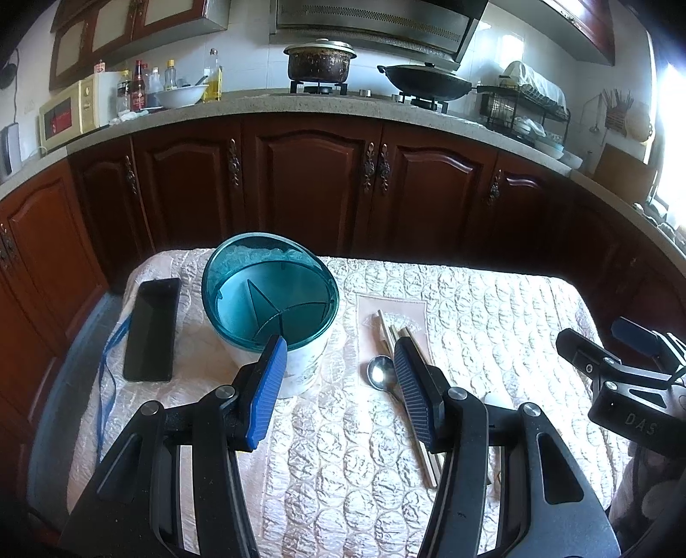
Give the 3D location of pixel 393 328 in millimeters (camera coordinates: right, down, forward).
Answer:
(70, 63, 340)

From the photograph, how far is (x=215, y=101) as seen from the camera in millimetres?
530

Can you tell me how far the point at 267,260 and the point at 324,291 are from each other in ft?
0.229

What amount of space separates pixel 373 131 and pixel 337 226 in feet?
1.045

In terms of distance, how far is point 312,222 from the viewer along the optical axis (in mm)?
815

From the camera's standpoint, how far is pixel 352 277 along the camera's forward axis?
0.365 metres

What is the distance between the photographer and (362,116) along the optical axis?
1.992ft

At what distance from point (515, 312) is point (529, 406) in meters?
0.373

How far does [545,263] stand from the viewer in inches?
35.11

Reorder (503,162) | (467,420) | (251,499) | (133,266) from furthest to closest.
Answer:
(133,266)
(503,162)
(251,499)
(467,420)

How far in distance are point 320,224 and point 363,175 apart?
0.673ft

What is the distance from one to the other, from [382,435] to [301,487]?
98mm

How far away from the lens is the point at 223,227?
0.795 m

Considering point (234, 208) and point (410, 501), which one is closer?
point (410, 501)

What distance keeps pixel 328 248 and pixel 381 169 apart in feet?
1.029

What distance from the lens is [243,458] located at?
0.653 feet

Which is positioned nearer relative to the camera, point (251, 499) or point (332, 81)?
point (251, 499)

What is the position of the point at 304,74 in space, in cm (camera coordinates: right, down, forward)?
(-11.7, -67.0, 66.6)

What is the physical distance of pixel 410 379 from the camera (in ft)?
0.304

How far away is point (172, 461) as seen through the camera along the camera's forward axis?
0.055 meters

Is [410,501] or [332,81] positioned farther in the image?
[332,81]

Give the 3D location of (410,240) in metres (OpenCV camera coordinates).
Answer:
(0.238, -0.137, 0.870)

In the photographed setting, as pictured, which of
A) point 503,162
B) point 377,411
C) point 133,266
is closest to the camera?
point 377,411
